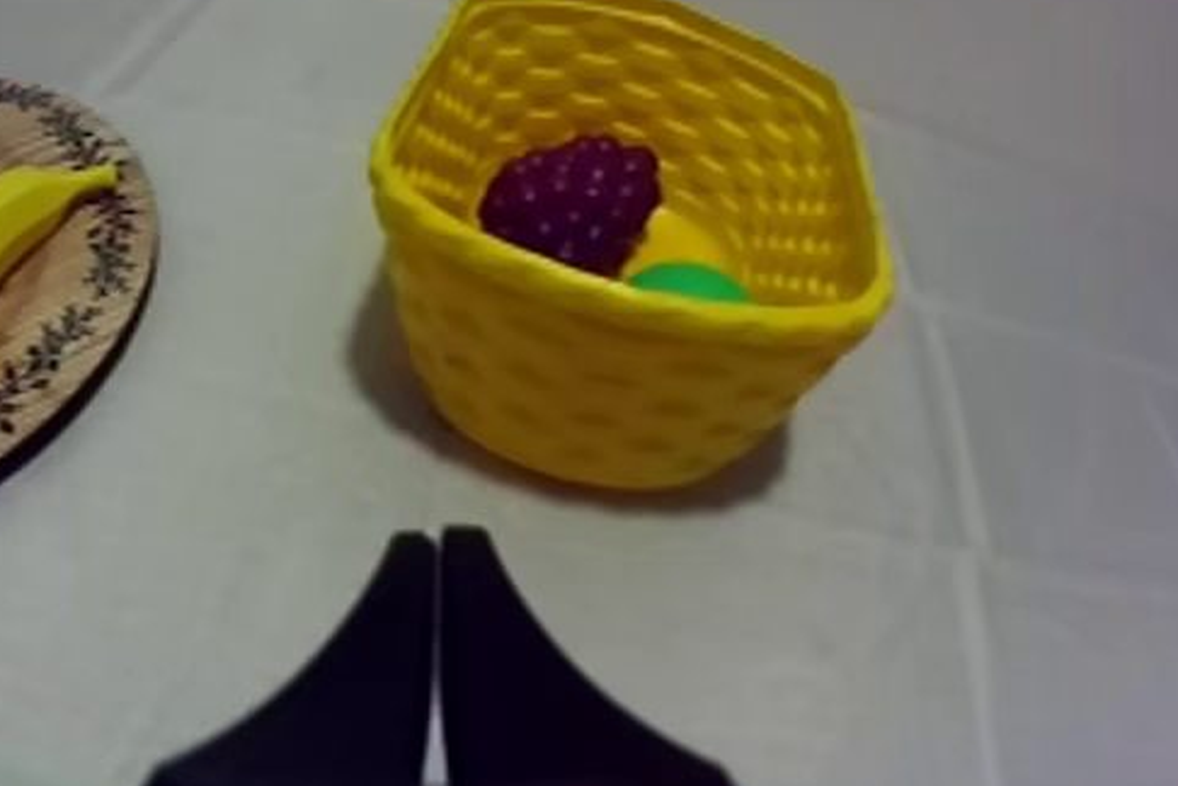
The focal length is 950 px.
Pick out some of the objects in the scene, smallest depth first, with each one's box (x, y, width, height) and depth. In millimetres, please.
1. green toy fruit: [628, 262, 121, 41], 346 mm
2. purple toy grapes: [478, 136, 184, 141], 389 mm

